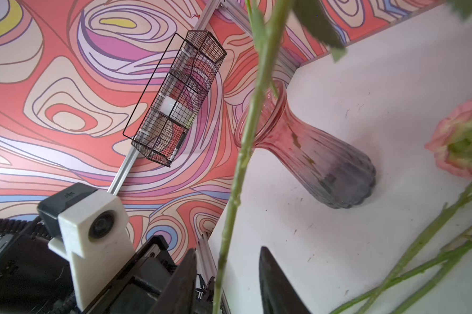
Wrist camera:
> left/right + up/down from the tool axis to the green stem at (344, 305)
0.167 m right, 0.192 m down
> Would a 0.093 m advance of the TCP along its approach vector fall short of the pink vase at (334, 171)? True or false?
true
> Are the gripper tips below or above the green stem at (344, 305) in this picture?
above
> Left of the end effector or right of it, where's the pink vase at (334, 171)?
right
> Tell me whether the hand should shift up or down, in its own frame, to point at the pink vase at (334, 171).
down
